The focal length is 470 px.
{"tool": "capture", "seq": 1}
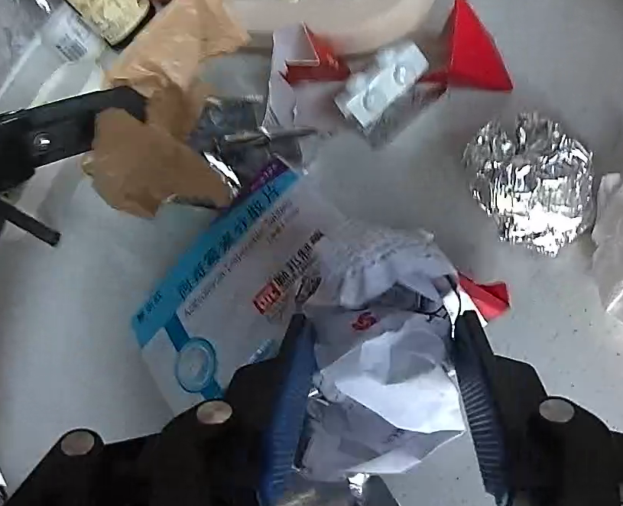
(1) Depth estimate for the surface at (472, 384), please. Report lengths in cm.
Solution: I'd say 9.5 cm.
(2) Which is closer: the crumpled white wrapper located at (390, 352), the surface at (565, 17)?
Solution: The crumpled white wrapper located at (390, 352), it seems.
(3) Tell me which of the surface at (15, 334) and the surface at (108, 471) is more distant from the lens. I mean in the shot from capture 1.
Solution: The surface at (15, 334), it's more distant.
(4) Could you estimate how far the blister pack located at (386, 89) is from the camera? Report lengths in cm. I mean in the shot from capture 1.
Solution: About 18.7 cm from the camera.
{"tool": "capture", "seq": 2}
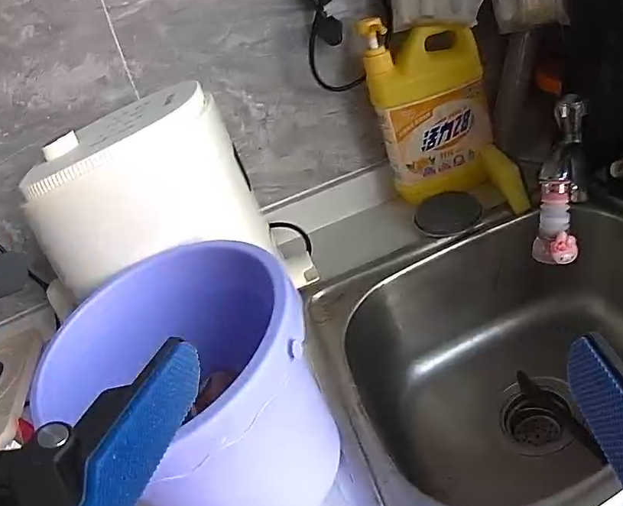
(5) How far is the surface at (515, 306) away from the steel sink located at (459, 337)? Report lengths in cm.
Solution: Roughly 8.7 cm in a straight line.
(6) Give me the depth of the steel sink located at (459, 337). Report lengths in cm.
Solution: I'd estimate 57.0 cm.
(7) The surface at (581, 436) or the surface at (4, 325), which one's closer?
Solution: The nearer one is the surface at (581, 436).
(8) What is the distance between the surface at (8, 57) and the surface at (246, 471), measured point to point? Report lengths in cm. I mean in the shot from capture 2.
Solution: 53.5 cm or so.
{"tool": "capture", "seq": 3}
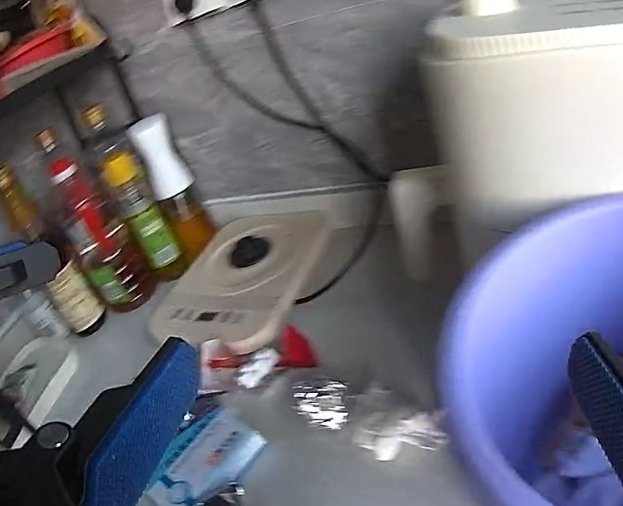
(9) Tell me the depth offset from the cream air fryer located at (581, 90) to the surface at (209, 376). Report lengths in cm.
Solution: The gap is 25.9 cm.
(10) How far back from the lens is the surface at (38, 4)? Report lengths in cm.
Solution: 53.5 cm, roughly.
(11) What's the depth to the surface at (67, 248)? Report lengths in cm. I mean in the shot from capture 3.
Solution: Around 56.9 cm.
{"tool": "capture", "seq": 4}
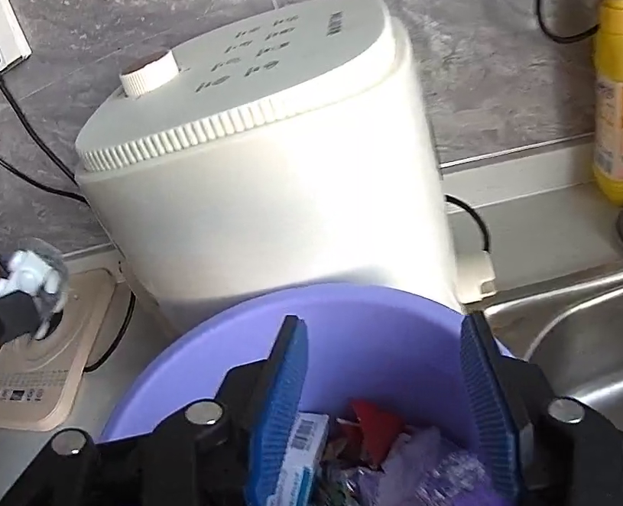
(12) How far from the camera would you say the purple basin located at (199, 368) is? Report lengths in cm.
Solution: About 22.7 cm from the camera.
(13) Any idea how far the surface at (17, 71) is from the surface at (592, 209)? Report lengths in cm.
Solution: Approximately 61.6 cm.
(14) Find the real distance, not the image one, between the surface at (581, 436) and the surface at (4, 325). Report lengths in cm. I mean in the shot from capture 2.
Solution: Approximately 80.4 cm.
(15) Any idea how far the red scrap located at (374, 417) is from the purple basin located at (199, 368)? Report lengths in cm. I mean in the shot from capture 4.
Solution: My estimate is 10.2 cm.
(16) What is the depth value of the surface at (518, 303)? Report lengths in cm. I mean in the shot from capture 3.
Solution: The camera is 21.5 cm from the surface at (518, 303).
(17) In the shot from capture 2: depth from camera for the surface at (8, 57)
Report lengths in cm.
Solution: It's about 45.7 cm away.
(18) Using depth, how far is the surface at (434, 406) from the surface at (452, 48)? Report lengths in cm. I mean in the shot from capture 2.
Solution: About 42.7 cm, straight-line.
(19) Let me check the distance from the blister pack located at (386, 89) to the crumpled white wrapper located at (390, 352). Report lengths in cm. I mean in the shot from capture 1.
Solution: Roughly 12.1 cm in a straight line.
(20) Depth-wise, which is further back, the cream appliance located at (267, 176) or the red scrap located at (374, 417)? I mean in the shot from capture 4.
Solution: Farther: the red scrap
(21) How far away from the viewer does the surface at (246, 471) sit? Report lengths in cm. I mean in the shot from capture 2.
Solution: The depth is 24.2 cm.
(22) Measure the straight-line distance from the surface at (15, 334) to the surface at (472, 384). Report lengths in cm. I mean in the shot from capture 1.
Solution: That's roughly 33.3 cm.
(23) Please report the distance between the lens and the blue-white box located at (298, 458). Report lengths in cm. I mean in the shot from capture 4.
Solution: It's roughly 22.1 cm from the lens.
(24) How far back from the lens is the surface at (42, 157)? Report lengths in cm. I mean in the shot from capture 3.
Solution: That's 60.7 cm.
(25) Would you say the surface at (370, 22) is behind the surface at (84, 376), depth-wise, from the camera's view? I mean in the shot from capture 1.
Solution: No.
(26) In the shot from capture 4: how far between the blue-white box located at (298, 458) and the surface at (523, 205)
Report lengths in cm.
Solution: About 35.1 cm.
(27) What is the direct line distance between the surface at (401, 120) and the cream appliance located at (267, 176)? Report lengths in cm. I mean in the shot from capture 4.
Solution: Straight line: 6.8 cm.
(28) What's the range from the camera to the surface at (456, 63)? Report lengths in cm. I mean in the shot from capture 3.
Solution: Maybe 22.6 cm.
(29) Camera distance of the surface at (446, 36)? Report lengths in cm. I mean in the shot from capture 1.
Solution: Its depth is about 18.1 cm.
